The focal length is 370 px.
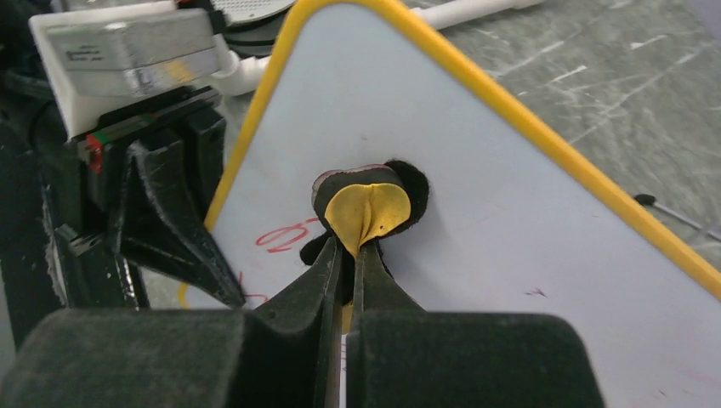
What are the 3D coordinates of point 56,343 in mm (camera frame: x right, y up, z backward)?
(-27, -12, -32)

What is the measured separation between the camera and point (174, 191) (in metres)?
0.186

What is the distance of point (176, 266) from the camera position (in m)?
0.225

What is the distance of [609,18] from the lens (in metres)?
0.447

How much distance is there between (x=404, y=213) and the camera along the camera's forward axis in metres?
0.131

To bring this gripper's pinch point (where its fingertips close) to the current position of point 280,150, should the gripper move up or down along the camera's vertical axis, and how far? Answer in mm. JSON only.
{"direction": "up", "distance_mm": 40}

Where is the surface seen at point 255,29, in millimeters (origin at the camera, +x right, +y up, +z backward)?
(-126, 195, -414)

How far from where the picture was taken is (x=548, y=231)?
0.415ft

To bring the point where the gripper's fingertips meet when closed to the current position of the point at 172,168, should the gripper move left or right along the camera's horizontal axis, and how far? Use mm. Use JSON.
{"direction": "left", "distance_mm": 89}

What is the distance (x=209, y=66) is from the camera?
5.76 inches

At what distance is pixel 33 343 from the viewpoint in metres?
0.032

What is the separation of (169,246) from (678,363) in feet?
0.815

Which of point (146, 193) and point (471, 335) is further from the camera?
point (146, 193)

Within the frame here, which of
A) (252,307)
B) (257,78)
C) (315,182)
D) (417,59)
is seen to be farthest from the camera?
(257,78)

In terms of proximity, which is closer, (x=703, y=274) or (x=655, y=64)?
(x=703, y=274)

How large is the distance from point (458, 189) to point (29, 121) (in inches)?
8.27

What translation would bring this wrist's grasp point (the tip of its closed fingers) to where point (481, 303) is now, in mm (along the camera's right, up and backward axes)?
(55, -25, -8)

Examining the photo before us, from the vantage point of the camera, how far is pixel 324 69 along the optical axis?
122 mm

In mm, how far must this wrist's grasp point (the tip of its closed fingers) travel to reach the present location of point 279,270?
74

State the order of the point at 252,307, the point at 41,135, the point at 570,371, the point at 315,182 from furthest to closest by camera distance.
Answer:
the point at 252,307 → the point at 41,135 → the point at 315,182 → the point at 570,371

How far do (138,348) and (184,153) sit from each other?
18.0 cm

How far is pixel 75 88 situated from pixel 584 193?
0.184 m

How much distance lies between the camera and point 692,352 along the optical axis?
134 millimetres

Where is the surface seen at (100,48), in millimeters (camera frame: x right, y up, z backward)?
(-89, 51, -121)

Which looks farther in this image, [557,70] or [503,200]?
[557,70]

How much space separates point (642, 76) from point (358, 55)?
46.1 cm

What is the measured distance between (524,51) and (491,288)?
38.2 centimetres
